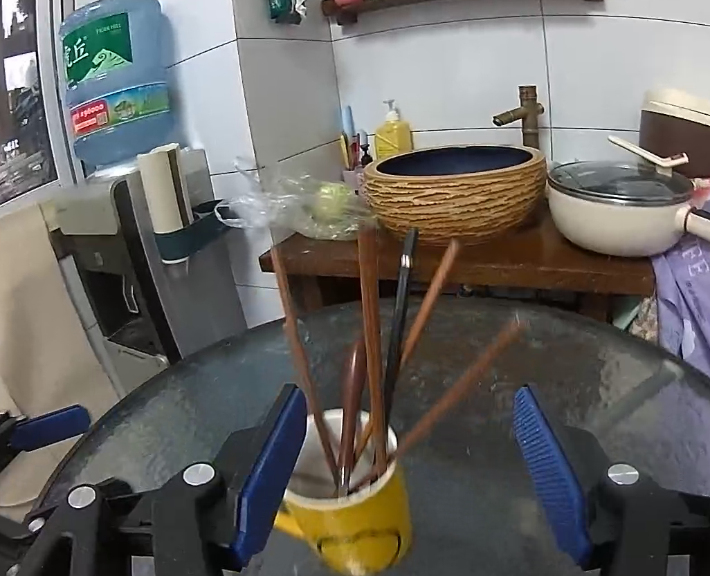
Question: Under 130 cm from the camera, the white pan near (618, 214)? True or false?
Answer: true

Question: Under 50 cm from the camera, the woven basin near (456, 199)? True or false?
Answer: false

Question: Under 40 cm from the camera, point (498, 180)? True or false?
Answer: false

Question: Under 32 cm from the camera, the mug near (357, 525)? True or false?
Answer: true

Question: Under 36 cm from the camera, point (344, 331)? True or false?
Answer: false

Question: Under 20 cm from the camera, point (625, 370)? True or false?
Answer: false

